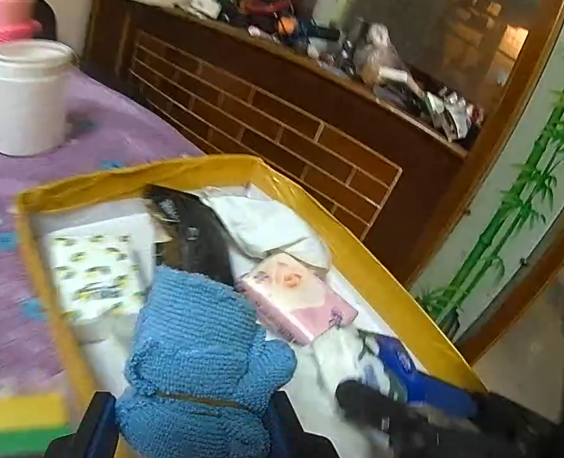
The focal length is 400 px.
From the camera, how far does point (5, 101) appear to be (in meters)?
0.298

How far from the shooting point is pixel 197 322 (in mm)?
103

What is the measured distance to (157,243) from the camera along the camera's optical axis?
26.8 centimetres

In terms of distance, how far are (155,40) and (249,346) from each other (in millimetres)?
1290

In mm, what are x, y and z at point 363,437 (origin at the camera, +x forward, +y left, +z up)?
(195, -49, -109)

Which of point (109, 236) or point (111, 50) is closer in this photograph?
point (109, 236)

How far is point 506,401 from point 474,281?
821mm

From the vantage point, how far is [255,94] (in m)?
0.975

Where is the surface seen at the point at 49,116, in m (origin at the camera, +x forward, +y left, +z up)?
(0.335, 0.218, 0.119)

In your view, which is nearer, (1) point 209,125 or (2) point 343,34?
(2) point 343,34

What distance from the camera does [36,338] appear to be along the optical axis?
0.198 meters

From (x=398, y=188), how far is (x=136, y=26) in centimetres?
102.8

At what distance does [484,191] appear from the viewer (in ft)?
2.922

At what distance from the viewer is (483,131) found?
73.7 cm

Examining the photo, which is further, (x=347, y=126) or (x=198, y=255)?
(x=347, y=126)

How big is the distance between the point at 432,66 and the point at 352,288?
31.14 inches

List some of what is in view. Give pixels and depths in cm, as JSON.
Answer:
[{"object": "pink bottle", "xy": [2, 35], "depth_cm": 35.5}, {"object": "yellow tray", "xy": [129, 172], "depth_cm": 29.7}, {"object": "white jar", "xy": [28, 97], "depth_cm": 30.6}]

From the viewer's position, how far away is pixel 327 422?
0.633ft
